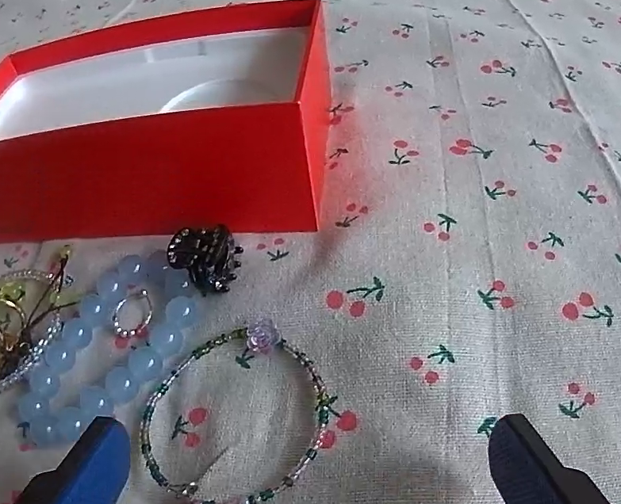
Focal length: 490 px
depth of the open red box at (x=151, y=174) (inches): 6
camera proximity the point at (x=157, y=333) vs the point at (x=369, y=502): point at (x=369, y=502)
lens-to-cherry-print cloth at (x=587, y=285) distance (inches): 6
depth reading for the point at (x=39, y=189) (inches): 7
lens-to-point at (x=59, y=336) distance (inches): 6
